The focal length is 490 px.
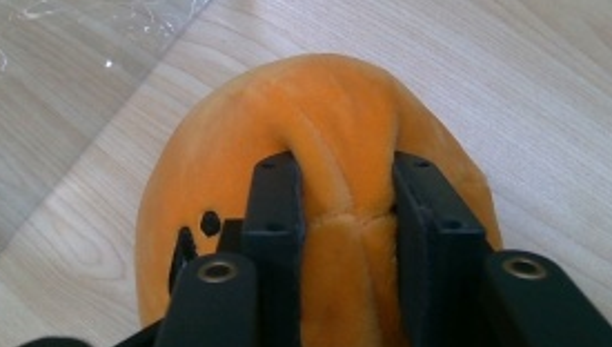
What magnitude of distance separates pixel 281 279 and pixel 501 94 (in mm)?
200

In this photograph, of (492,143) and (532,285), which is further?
(492,143)

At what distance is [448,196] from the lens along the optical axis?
0.084m

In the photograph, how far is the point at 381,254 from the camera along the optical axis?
0.089 metres

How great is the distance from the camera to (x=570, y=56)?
24.3 centimetres

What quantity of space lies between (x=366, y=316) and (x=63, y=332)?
0.179 metres

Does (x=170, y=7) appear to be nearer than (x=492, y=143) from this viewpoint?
No

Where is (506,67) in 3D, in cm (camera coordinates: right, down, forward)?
(10.1, -5.3, 24.2)

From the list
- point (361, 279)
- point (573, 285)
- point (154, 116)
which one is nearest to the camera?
point (573, 285)

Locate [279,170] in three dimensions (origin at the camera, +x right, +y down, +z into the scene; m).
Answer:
(-0.005, -0.001, 0.095)

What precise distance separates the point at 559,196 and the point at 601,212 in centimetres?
1.9

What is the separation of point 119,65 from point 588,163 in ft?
0.779

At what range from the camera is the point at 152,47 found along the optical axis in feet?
0.825

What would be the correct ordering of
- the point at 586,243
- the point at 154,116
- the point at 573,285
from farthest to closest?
the point at 154,116
the point at 586,243
the point at 573,285

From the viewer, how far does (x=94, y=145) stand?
238 millimetres

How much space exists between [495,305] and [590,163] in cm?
19.7

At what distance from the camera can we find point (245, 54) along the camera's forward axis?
249 mm

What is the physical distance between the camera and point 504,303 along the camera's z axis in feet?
0.207

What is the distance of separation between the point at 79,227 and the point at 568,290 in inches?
8.50

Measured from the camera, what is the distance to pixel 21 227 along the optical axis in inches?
8.98

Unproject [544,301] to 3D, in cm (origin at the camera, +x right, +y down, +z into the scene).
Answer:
(3.1, 1.6, 6.3)

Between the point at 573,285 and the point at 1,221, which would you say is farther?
the point at 1,221

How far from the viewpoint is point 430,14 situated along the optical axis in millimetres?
252
